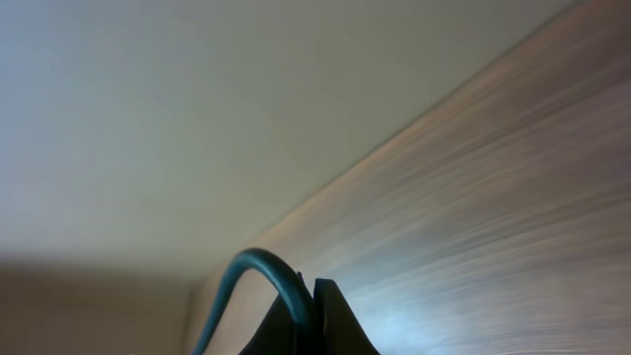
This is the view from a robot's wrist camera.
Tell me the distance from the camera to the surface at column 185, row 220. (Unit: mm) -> 785
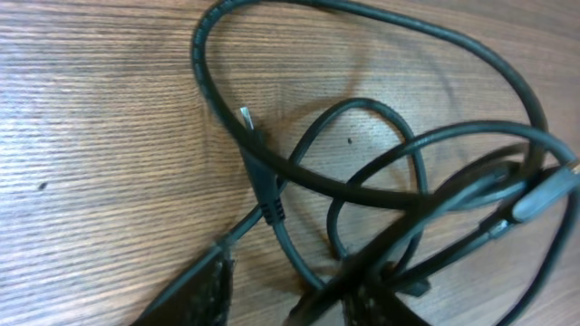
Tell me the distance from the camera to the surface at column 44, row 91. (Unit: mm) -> 105
